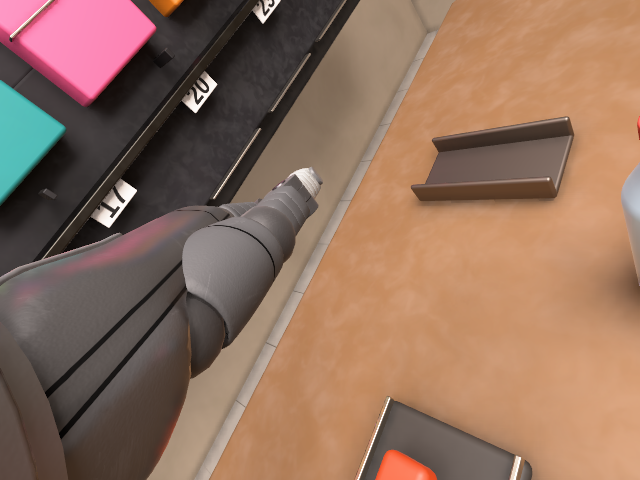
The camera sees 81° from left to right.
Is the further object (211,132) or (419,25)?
(419,25)

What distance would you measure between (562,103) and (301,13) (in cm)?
79.2

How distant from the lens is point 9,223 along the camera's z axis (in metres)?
0.65

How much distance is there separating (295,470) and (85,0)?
2.640 ft

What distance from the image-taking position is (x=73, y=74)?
0.64 metres

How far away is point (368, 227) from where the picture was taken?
0.60 meters

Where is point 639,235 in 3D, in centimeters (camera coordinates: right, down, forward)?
(21.8, -0.3, 25.5)

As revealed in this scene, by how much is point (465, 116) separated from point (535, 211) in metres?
0.24

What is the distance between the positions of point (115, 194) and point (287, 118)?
133.5 centimetres

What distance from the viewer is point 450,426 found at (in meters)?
0.35

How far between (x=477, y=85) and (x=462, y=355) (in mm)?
460

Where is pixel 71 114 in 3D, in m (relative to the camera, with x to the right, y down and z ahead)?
(-0.461, -0.233, 0.695)

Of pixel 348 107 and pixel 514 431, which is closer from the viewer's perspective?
pixel 514 431

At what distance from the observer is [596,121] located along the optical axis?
44.9 centimetres

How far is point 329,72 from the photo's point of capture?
6.861 feet

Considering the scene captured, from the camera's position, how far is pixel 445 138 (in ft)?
1.80

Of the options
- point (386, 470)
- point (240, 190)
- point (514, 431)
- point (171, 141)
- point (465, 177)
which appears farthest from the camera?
point (240, 190)

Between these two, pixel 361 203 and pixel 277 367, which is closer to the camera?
pixel 277 367

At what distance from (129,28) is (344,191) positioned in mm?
1613

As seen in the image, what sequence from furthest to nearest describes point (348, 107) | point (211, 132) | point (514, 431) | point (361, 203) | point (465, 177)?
point (348, 107), point (211, 132), point (361, 203), point (465, 177), point (514, 431)

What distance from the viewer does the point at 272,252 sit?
9.6cm

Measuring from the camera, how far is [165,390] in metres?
0.06

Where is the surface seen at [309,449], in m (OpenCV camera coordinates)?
(-0.012, 0.246, 0.440)
